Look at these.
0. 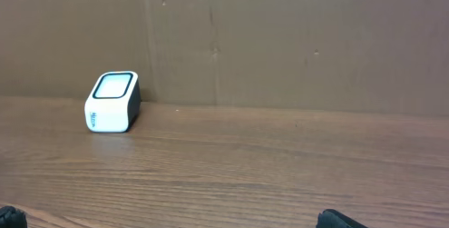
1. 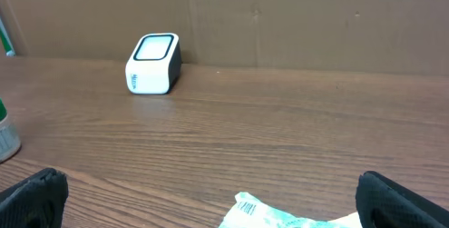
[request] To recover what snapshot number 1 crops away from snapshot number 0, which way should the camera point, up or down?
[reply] up
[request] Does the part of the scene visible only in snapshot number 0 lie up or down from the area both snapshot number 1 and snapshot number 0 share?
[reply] up
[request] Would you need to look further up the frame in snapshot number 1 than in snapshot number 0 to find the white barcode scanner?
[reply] yes
